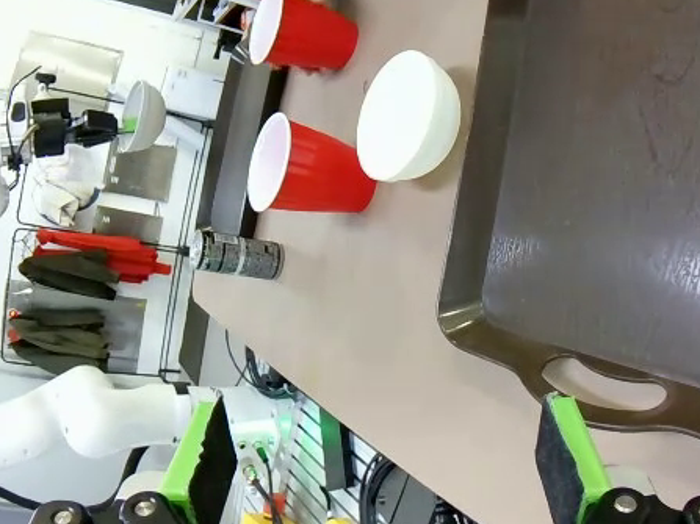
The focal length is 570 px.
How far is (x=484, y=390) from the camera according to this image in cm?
39.2

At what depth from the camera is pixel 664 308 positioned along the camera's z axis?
273mm

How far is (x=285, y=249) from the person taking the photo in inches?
29.17

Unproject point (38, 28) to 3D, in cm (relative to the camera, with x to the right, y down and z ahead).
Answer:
(-200.2, -146.3, 303.5)

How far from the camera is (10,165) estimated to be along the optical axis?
75.1 centimetres

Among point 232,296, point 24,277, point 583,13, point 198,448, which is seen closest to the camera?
point 198,448

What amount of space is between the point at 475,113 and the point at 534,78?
0.051 metres

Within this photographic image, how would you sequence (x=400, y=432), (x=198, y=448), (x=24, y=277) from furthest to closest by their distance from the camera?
(x=24, y=277), (x=400, y=432), (x=198, y=448)

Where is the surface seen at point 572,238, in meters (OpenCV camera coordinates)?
(0.139, -0.014, 0.337)

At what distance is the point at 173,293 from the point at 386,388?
3.682 meters

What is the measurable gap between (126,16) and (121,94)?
52.0 centimetres

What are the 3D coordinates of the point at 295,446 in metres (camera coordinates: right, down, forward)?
(-0.097, 0.321, 0.953)

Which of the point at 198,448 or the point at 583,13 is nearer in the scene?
the point at 198,448

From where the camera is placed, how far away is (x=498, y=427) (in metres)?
0.374

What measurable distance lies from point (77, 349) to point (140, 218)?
40.17 inches

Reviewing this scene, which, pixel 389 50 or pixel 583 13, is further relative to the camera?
pixel 389 50

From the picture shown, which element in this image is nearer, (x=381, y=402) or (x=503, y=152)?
(x=503, y=152)

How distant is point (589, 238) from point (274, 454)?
31.26 inches

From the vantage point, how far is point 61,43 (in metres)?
3.132

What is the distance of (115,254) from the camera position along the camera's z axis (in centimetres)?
356.7

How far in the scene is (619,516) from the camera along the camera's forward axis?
0.083m

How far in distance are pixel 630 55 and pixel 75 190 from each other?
146.65 inches

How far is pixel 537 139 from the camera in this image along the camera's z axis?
370 millimetres
